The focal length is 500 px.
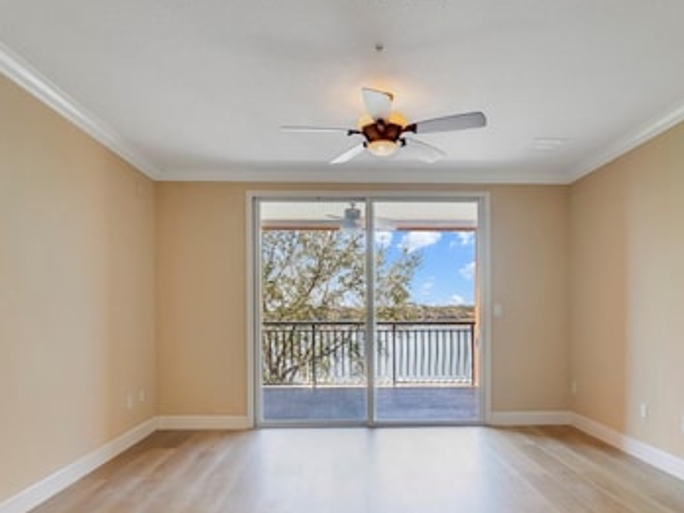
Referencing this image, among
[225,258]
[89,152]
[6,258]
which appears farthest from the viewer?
[225,258]

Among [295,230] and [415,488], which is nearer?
[415,488]

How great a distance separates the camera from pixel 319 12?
2490 millimetres

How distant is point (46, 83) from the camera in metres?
3.30

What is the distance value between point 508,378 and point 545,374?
15.9 inches

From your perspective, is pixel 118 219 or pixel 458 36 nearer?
pixel 458 36

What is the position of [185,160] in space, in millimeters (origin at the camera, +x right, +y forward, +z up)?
(-1426, 4891, 855)

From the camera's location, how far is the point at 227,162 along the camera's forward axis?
4902 mm

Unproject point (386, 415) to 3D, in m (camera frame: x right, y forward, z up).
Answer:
(0.49, 5.24, -1.74)

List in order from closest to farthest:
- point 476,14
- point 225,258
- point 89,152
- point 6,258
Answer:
point 476,14 < point 6,258 < point 89,152 < point 225,258

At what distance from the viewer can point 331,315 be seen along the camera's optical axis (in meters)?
5.72

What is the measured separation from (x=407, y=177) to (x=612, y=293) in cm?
220

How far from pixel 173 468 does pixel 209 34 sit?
9.62 ft

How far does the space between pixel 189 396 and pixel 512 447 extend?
314cm

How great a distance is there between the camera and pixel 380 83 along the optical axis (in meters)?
3.17

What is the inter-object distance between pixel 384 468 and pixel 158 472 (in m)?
1.66

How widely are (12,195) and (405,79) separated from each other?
2363 millimetres

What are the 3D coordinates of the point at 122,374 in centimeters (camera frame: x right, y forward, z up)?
(-184, 427, -102)

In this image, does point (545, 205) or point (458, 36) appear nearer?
point (458, 36)

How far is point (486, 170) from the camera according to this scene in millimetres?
5046

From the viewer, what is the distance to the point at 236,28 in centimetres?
264

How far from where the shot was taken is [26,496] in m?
2.90

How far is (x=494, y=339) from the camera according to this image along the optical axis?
500 centimetres
